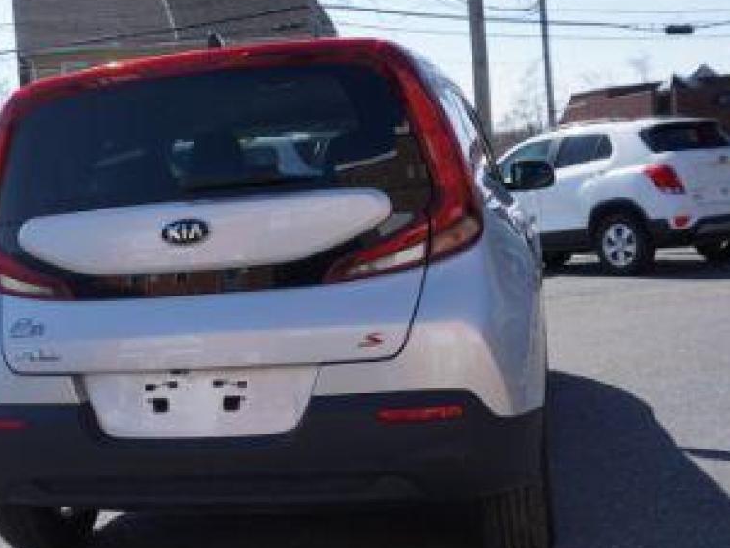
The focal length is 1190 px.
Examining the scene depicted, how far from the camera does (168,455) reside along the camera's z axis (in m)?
3.46

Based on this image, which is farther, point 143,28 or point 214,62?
point 143,28

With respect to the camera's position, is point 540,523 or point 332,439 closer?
point 332,439

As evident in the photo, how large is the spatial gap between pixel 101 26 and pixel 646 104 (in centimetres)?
1957

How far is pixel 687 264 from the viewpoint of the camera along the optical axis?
47.2ft

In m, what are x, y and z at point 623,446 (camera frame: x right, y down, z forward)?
(1.20, 0.80, 5.72)

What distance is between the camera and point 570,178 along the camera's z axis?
13.9 m

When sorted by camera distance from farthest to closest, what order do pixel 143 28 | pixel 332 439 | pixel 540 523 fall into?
pixel 143 28 > pixel 540 523 > pixel 332 439

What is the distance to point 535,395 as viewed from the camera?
3779 millimetres

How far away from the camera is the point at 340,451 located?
11.1 feet

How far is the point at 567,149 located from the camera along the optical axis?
46.5ft

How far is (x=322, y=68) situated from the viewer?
12.3 ft

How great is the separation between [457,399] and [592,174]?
1060cm

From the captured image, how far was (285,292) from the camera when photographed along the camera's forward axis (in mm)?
3444

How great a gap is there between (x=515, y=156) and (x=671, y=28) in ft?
88.8

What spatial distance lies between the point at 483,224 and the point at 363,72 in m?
0.61

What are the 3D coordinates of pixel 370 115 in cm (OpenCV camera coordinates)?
(1, -49, 369)

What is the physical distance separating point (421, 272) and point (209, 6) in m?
42.1

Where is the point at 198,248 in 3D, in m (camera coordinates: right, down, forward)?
(-0.49, -0.08, 3.48)

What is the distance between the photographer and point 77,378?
11.6 feet

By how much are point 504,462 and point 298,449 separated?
604 millimetres

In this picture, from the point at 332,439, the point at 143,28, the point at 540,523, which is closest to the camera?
the point at 332,439
